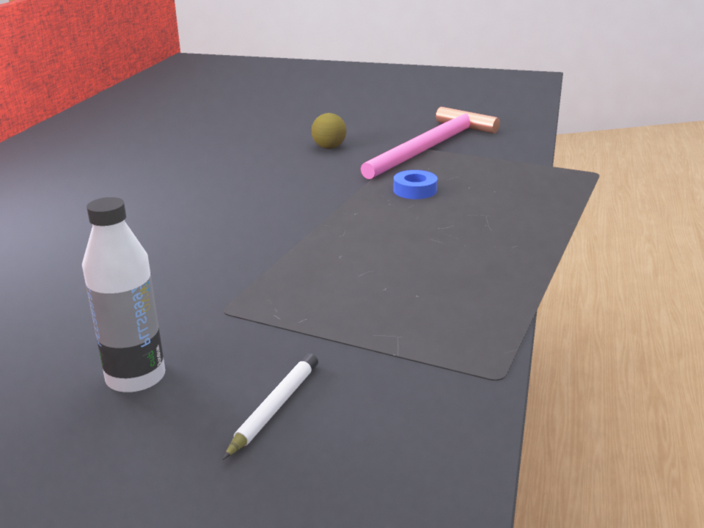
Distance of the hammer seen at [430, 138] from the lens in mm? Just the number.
1239
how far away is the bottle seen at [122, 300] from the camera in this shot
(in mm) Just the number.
659
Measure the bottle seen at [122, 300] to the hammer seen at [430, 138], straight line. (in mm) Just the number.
701
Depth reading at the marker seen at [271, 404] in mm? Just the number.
664
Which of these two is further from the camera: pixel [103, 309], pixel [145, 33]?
pixel [145, 33]
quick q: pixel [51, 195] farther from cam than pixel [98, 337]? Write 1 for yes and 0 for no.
1
